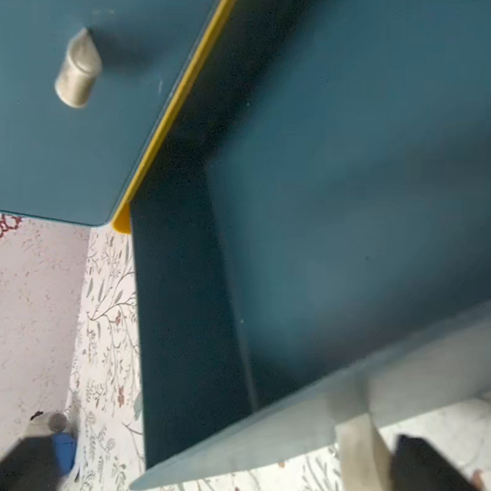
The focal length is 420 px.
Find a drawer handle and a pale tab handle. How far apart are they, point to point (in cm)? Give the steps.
Drawer handle: at (80, 70), depth ≈ 12.6 cm
Pale tab handle: at (365, 457), depth ≈ 10.8 cm
Gap across the image ≈ 12.8 cm
Depth gap = 12.6 - 10.8 = 1.8 cm
Total distance = √(gap across the image² + depth gap²) = √(12.8² + 1.8²) = 12.9 cm
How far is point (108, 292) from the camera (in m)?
0.491
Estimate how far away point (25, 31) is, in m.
0.135
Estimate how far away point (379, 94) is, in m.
0.158
